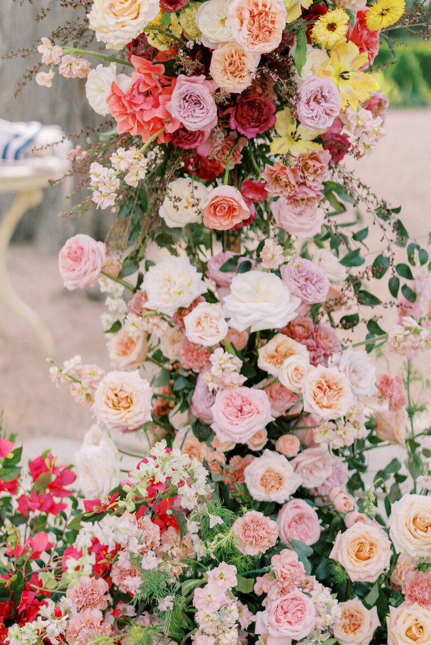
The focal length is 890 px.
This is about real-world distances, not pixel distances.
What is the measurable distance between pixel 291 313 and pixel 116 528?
483mm

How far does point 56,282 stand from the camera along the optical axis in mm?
5504

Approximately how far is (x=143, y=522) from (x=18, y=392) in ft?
7.63

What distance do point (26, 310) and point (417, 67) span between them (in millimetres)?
10582

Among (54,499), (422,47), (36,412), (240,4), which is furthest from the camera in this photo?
(422,47)

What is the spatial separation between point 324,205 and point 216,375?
0.45m

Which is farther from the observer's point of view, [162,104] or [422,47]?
[422,47]

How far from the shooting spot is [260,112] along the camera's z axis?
62.3 inches

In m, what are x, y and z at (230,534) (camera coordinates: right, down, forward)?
(0.03, 0.36, 1.51)

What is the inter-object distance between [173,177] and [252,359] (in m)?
0.39

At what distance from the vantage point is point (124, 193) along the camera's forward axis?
1710mm

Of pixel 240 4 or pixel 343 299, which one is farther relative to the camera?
pixel 343 299

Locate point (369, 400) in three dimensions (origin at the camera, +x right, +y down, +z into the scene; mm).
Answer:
(485, 247, 2811)

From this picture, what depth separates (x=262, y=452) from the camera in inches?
69.8

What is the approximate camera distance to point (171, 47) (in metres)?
1.59

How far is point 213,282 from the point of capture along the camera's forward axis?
5.77 feet

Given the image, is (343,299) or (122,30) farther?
(343,299)

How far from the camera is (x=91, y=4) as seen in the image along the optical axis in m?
1.68

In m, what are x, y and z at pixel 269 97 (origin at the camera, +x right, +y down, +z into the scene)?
(0.10, -0.40, 1.61)

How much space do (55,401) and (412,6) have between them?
2479 millimetres

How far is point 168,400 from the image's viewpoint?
1.88m

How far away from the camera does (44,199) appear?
19.3ft

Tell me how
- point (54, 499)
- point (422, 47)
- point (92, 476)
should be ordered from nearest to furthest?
point (92, 476) < point (54, 499) < point (422, 47)
